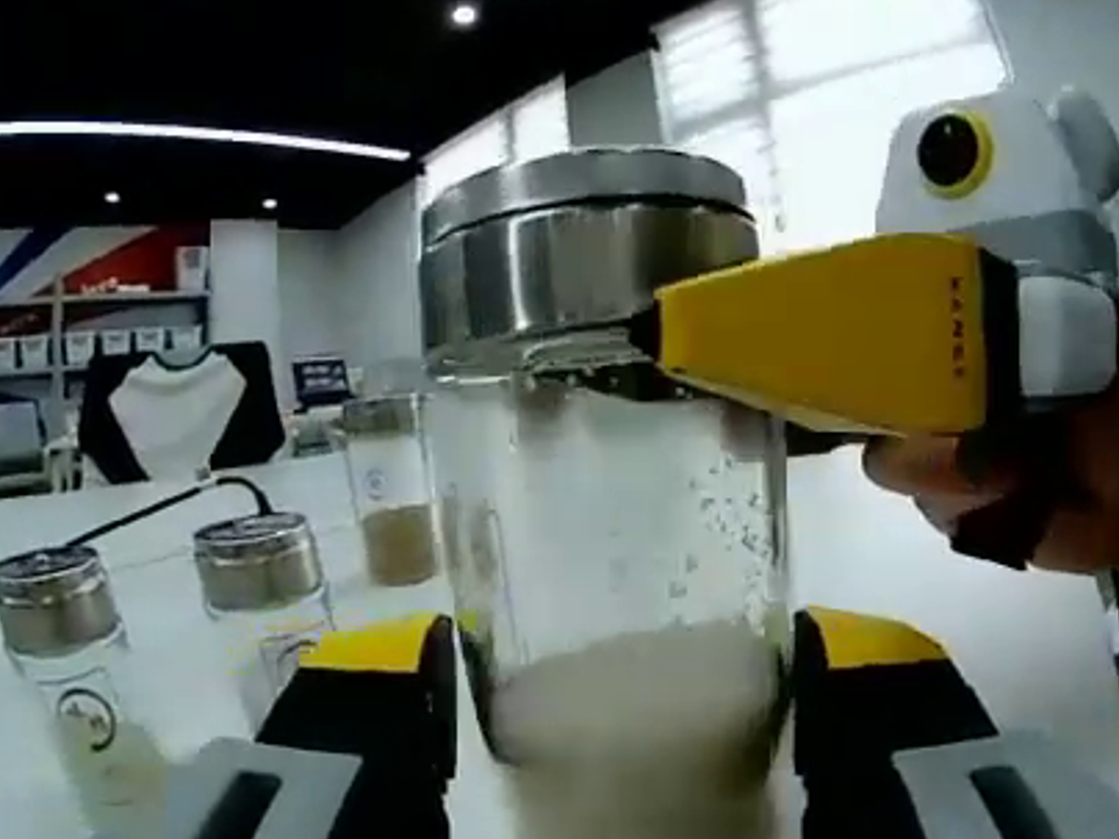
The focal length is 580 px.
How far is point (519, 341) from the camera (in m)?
0.078
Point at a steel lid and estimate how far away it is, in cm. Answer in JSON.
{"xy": [583, 173], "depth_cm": 7.7}
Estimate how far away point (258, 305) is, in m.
4.442
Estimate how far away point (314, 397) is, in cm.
295.3
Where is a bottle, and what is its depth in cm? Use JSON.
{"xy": [261, 574], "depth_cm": 14.3}
